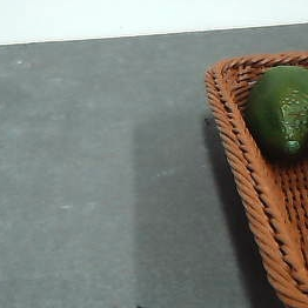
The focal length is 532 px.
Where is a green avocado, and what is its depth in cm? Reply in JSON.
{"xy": [287, 108], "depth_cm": 35.3}
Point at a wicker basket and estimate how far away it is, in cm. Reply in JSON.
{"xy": [284, 254], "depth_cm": 22.7}
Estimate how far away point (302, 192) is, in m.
0.349
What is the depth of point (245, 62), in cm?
41.9
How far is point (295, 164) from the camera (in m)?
0.374
